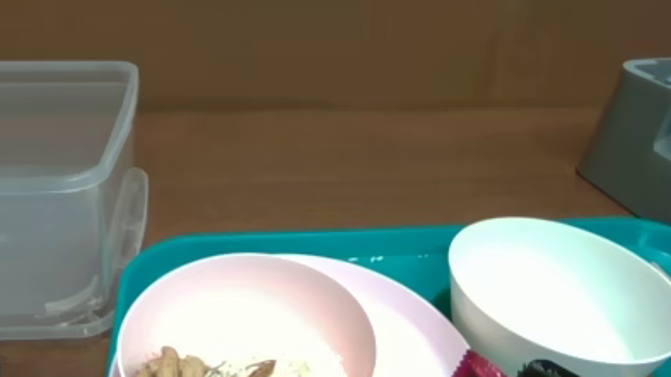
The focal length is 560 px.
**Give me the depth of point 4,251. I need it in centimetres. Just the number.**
27

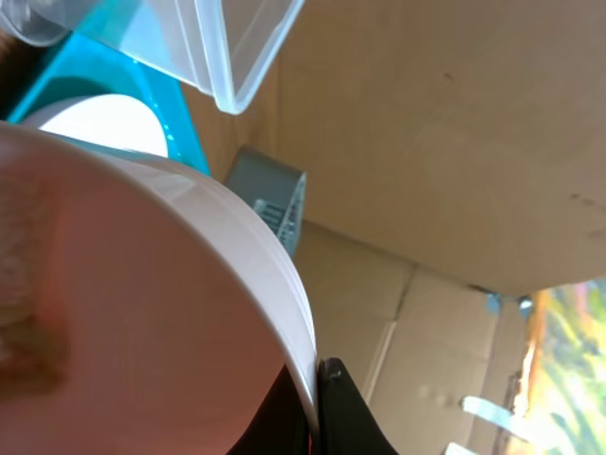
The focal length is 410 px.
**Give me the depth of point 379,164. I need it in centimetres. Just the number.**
80

